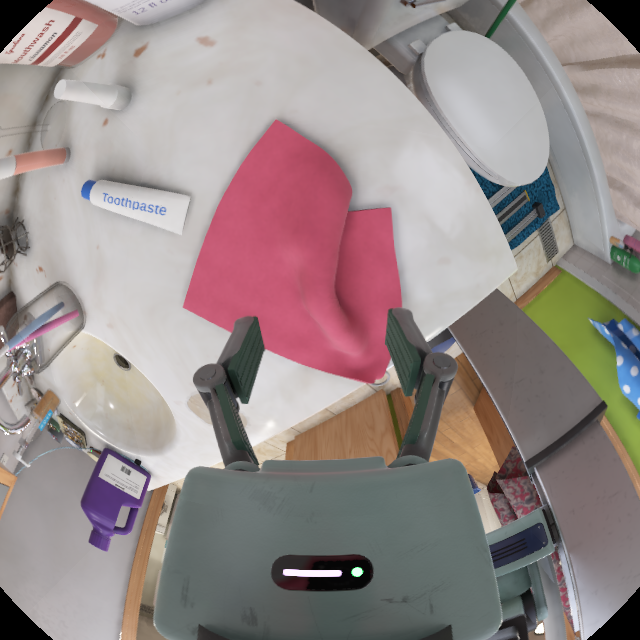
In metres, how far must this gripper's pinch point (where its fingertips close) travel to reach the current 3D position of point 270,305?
0.10

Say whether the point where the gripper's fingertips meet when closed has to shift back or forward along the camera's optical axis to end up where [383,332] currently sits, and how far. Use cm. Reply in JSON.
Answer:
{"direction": "forward", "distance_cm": 9.6}

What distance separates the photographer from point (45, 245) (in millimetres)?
171

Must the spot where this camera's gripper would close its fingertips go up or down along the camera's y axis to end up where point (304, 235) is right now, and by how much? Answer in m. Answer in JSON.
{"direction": "up", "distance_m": 0.067}

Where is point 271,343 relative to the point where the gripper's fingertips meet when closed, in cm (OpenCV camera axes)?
(-4.9, 1.3, 10.4)

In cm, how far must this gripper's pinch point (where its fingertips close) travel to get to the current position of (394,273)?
10.2

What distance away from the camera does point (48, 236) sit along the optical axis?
165mm

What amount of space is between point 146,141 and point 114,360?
0.50 meters

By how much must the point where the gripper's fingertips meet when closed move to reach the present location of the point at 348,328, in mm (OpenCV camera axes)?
(21, -3, 71)

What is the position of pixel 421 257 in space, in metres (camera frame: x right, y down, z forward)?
(0.087, -0.054, 0.199)

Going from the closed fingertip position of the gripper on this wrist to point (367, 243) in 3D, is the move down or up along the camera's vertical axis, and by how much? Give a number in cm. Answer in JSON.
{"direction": "up", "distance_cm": 7.0}

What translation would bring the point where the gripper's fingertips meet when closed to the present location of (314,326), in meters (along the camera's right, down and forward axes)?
(-0.007, -0.004, 0.094)

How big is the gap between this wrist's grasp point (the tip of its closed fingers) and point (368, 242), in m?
0.10

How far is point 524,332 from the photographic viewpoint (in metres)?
0.43

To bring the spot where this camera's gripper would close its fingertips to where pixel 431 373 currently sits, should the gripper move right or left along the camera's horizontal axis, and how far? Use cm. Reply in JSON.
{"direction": "right", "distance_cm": 4.2}

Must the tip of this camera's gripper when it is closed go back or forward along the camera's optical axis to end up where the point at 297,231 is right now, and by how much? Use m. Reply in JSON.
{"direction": "forward", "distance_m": 0.029}

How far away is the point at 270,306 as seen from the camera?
0.723 ft

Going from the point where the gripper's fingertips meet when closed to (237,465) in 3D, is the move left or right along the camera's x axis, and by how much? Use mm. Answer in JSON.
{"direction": "left", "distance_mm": 27}

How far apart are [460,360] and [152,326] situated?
5.033 ft

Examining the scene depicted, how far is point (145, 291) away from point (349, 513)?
0.26 m
